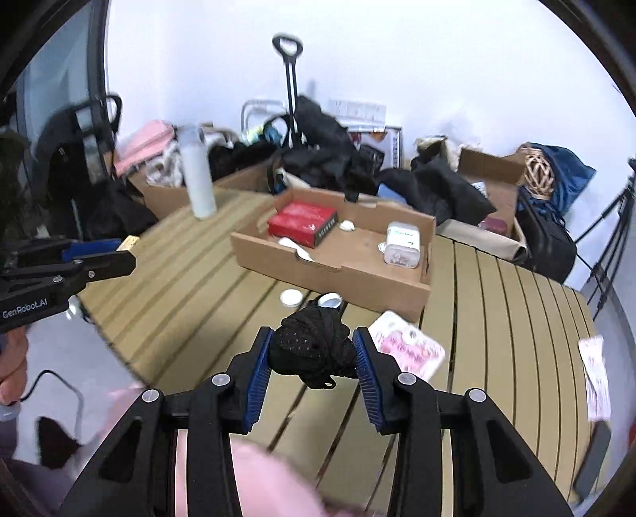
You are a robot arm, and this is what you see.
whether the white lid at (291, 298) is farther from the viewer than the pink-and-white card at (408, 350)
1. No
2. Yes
2
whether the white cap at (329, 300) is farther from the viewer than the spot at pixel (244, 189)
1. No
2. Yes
1
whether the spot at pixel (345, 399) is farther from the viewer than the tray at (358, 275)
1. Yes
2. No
2
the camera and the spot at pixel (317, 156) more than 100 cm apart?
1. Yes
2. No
2
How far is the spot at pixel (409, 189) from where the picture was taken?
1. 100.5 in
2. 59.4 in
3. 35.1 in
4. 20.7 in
4
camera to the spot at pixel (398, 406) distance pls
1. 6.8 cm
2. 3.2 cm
1
